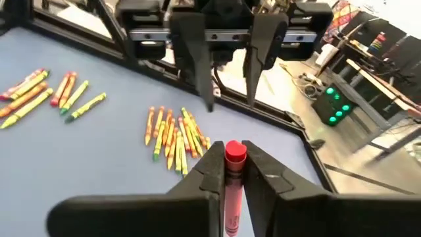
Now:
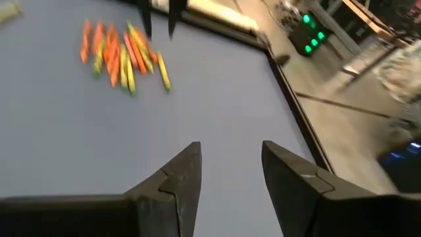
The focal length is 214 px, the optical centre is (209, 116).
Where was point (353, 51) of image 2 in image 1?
[381, 125]
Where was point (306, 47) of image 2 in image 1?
[331, 117]
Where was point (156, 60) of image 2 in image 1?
[204, 144]
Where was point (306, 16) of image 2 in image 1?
[330, 88]
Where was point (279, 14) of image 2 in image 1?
[303, 83]
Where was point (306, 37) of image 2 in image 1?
[331, 108]
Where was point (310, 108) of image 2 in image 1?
[338, 181]
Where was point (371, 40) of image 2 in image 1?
[400, 116]
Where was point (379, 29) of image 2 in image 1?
[408, 107]
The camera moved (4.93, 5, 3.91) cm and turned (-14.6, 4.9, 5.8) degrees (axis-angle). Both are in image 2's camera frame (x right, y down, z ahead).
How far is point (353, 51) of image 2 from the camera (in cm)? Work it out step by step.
In image 1: (381, 125)
Lens distortion: small
Corrected for the turn = (381, 125) rotated by (14.6, -4.9, -5.8) degrees = (355, 55)
Shift in y = 55 - 51 = 4 px, too small to triangulate
Depth ≈ 277.9 cm
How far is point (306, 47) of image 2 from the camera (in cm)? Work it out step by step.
In image 1: (331, 117)
Lens distortion: small
Corrected for the turn = (331, 117) rotated by (14.6, -4.9, -5.8) degrees = (309, 51)
Shift in y = 51 - 47 = 4 px, too small to triangulate
Depth ≈ 312.6 cm
